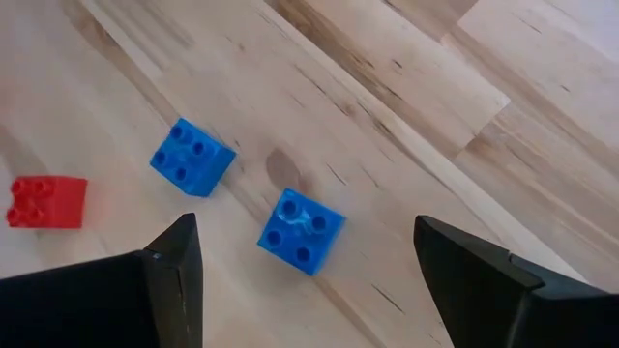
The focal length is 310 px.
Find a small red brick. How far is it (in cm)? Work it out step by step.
Pixel: (46, 202)
Edge pixels: (46, 175), (46, 228)
Apparent span = 228 - 175 = 53 px
True span ~ 3.1 cm
Distance from the camera = focal length * true span / apparent span = 310 * 3.1 / 53 = 18.1 cm
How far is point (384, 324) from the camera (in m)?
0.155
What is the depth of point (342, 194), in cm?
16.9
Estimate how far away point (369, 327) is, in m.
0.156
